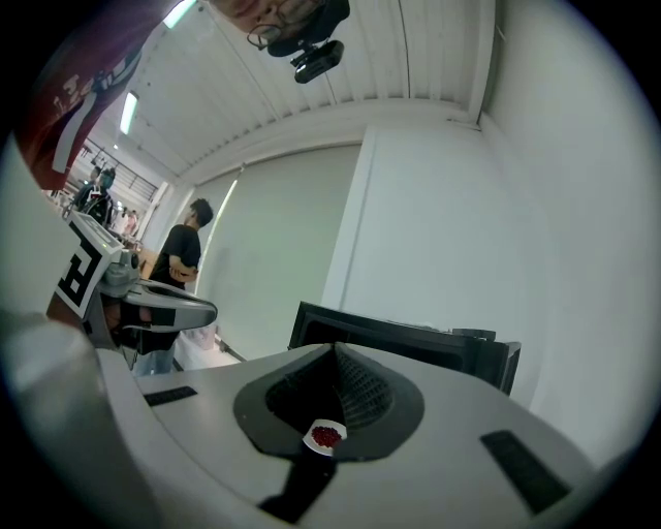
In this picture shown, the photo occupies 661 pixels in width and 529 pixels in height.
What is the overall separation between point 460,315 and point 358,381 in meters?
0.798

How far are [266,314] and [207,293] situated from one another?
2.982ft

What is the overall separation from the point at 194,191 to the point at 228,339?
132.24 inches

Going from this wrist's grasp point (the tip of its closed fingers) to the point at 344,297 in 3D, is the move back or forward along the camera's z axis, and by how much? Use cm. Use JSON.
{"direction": "forward", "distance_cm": 68.9}

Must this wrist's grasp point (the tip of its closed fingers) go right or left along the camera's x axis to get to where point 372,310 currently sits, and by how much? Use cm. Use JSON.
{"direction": "right", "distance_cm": 20.3}

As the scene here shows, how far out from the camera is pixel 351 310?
75.5 cm

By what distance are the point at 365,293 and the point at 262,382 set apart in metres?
0.747

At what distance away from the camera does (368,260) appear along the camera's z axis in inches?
32.54

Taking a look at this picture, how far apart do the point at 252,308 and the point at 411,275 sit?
1.141 m

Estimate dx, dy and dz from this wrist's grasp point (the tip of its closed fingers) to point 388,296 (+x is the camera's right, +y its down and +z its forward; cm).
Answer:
(28.5, 10.6, 62.4)

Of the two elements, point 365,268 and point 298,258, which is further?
point 298,258

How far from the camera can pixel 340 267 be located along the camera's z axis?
85.5cm

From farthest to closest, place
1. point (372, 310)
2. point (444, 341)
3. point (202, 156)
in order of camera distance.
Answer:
1. point (202, 156)
2. point (372, 310)
3. point (444, 341)

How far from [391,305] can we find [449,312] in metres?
0.283

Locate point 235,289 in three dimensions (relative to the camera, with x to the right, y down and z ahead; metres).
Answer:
(-0.859, 0.235, 1.257)

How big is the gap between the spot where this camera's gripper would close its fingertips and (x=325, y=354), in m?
0.014

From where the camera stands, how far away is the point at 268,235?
133.3 cm

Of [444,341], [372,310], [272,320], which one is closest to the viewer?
[444,341]

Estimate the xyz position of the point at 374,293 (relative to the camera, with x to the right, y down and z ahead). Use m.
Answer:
(0.211, 0.152, 0.755)

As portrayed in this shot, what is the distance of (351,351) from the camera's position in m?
0.094

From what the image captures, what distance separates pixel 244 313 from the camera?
3.751 ft

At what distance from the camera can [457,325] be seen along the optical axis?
58.1 cm

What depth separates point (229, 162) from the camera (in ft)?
6.635

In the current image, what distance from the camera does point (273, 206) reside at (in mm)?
1447

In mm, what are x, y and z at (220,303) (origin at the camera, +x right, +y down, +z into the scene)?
(-1058, 377, 1273)

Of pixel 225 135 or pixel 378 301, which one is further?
pixel 225 135
